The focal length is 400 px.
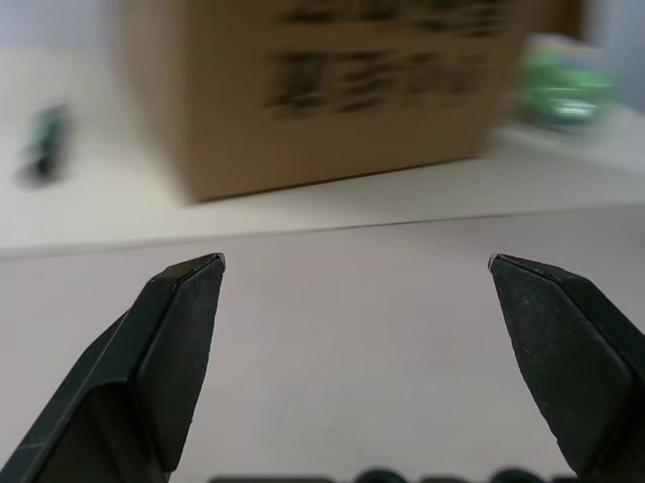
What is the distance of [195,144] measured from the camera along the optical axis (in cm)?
26.4

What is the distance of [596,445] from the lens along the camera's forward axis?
64 mm

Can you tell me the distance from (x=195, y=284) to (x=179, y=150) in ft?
0.674

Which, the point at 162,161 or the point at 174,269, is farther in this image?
the point at 162,161

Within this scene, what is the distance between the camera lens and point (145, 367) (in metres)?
0.060

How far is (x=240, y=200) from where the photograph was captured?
30.9 cm

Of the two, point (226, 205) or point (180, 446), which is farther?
point (226, 205)

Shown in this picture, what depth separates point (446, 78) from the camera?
343 millimetres

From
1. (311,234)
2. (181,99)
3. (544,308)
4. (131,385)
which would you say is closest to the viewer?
(131,385)

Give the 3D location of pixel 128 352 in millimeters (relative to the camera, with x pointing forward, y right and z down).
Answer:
(61, -30, 17)

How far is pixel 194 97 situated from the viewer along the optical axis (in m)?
0.243

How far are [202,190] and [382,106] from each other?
0.524 ft

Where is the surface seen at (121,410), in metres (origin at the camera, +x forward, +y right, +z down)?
(0.059, -0.030, 0.025)

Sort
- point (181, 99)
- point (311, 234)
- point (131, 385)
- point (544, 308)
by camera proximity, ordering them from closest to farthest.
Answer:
1. point (131, 385)
2. point (544, 308)
3. point (181, 99)
4. point (311, 234)

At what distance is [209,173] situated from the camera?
0.282 meters

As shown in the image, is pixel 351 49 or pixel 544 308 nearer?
pixel 544 308

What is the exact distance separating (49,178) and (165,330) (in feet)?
0.937

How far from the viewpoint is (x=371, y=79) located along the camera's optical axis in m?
0.303

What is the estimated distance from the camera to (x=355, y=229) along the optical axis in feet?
0.998

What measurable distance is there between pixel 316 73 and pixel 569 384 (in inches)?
10.05

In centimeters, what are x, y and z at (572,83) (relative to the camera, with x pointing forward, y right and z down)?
(51.5, 32.9, -21.0)

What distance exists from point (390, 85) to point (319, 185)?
0.326ft

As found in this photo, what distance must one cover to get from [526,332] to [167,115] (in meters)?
0.244
